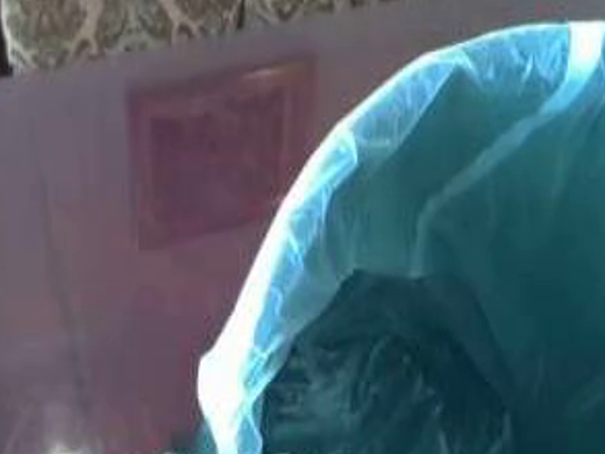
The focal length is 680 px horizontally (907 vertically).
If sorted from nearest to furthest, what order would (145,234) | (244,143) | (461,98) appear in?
(461,98), (145,234), (244,143)

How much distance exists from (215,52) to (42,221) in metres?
0.375

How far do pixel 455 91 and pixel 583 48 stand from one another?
4.0cm

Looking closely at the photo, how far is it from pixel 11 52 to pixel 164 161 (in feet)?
2.000

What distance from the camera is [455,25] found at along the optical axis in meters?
1.154

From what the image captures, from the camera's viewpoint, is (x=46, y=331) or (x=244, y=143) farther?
(x=244, y=143)

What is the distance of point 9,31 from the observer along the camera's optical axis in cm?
126.5

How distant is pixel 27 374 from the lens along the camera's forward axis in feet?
2.105

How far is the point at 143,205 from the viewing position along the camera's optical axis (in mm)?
814

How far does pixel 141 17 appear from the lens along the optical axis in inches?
53.47

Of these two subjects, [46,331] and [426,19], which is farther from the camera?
[426,19]

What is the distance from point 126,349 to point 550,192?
0.500 m

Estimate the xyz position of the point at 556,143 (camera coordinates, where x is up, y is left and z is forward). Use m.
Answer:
(0.022, -0.088, 0.256)

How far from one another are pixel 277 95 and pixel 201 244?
0.273 metres

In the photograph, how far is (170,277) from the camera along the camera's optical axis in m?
0.743

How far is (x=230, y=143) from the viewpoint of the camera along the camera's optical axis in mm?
908

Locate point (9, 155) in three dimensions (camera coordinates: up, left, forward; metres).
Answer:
(0.071, 0.388, 0.843)

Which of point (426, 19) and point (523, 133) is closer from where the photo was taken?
point (523, 133)

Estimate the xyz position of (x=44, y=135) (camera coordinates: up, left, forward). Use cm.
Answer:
(9.5, 35.3, 88.0)

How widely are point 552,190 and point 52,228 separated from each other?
2.093 feet

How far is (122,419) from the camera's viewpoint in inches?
24.55

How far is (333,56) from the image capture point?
1.079 meters

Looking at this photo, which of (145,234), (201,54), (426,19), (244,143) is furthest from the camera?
(426,19)
